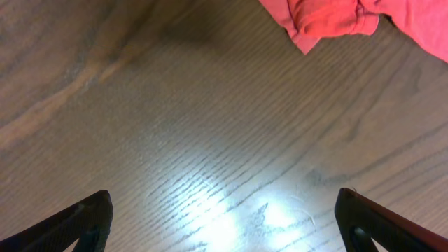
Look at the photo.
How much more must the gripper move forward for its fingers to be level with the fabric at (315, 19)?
13.2 centimeters
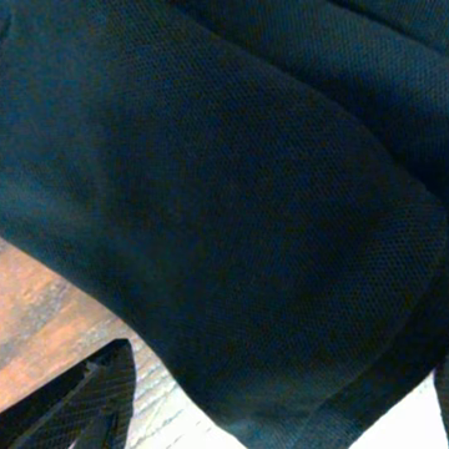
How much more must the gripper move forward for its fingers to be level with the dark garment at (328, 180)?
0.9 centimeters
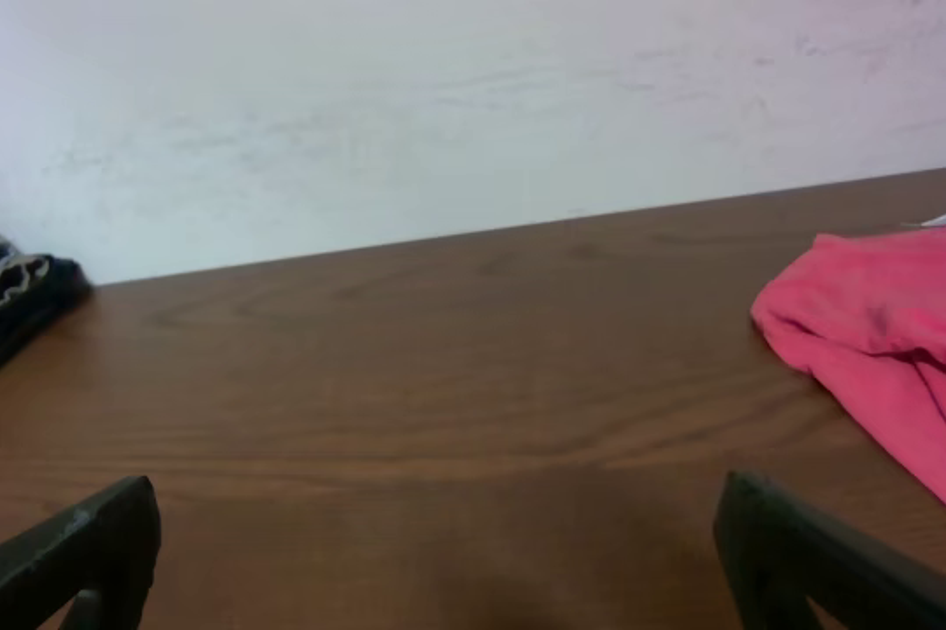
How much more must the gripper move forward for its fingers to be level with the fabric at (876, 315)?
25.9 centimeters
